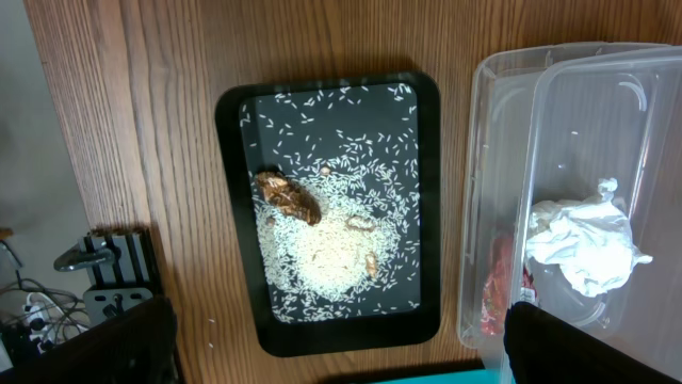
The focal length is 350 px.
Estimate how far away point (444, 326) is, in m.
0.402
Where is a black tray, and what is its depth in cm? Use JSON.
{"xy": [403, 326], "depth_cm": 39.4}
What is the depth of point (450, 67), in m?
0.315
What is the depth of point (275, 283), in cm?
37.3
